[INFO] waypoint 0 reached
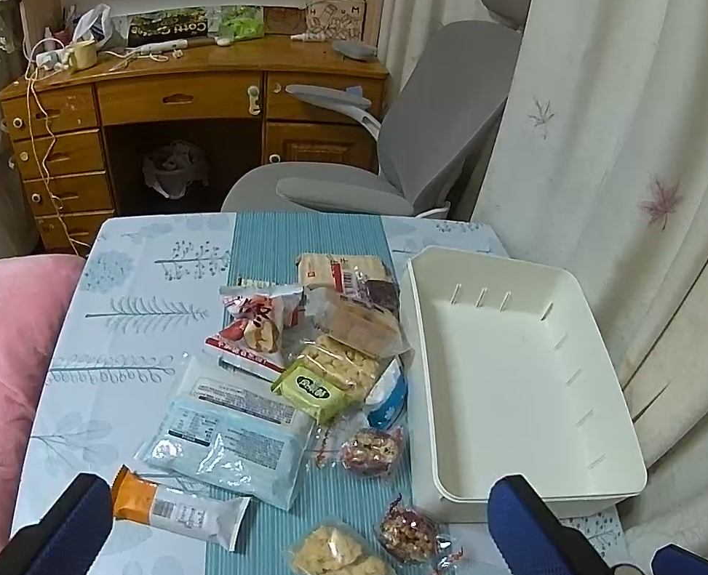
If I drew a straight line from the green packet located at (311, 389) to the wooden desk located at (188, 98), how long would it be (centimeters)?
about 104.1 centimetres
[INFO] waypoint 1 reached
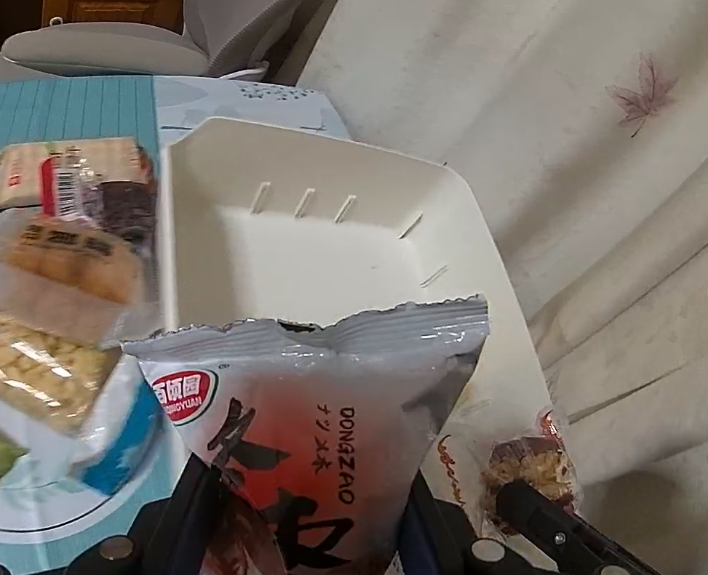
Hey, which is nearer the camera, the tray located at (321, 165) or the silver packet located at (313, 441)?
the silver packet
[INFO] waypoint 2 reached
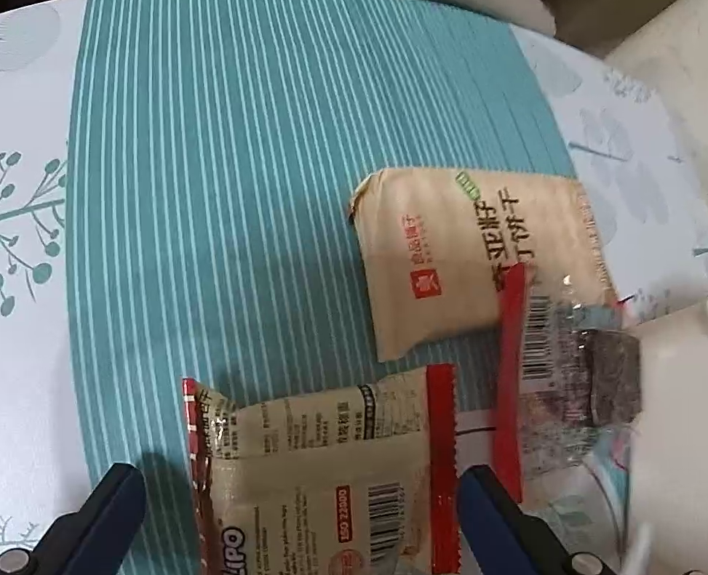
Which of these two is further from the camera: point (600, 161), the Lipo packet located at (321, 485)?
point (600, 161)
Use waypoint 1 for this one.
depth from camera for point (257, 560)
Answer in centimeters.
about 9.3 centimetres
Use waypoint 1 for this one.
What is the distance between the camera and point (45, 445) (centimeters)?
about 19.6 centimetres
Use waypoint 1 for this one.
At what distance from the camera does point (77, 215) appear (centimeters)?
about 25.7 centimetres
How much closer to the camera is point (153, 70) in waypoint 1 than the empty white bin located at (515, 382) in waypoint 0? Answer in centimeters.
15.2 centimetres
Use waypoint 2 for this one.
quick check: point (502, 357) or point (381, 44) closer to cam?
point (502, 357)
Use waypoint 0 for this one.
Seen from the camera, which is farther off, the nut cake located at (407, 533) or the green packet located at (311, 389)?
the green packet
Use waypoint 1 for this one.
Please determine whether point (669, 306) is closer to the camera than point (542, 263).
yes
